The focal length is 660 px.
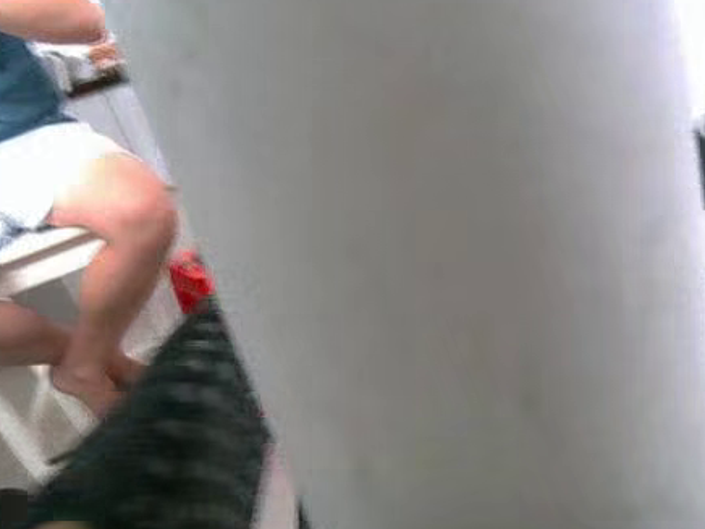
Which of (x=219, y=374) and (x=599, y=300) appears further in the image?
(x=219, y=374)

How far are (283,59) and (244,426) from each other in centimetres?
4.2

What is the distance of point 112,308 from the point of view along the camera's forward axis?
1028mm

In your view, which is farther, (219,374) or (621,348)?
(219,374)

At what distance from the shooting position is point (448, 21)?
40 millimetres

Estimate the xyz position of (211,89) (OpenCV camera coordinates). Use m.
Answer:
(-0.010, -0.012, 0.048)

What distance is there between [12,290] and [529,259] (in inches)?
42.13

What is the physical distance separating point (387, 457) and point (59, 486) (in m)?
0.032

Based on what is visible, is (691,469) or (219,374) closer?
(691,469)

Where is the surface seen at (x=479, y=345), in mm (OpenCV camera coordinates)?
(9, 6, 47)

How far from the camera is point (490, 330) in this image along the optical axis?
47 mm

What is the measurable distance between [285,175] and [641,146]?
0.026m

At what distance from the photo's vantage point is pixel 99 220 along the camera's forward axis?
980 mm

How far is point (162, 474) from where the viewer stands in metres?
0.063

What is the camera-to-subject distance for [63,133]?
104.9cm

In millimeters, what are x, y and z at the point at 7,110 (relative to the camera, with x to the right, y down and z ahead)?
(-511, -228, 1031)

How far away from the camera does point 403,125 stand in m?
0.043

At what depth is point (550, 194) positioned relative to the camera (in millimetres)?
44

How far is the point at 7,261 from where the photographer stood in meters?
0.973
